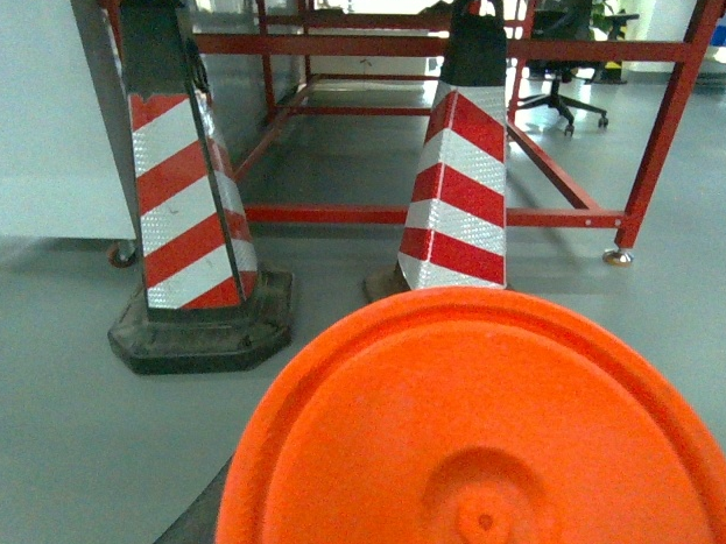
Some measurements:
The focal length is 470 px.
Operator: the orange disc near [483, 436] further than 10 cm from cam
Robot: No
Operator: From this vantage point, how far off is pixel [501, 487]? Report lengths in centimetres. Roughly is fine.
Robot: 8 cm
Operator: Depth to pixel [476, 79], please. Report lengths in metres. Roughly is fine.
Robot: 0.83 m
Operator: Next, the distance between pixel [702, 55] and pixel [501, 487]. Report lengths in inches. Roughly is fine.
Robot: 52 in
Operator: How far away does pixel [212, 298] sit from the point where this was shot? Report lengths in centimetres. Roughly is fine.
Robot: 95 cm
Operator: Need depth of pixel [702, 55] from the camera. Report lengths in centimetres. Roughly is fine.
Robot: 104 cm
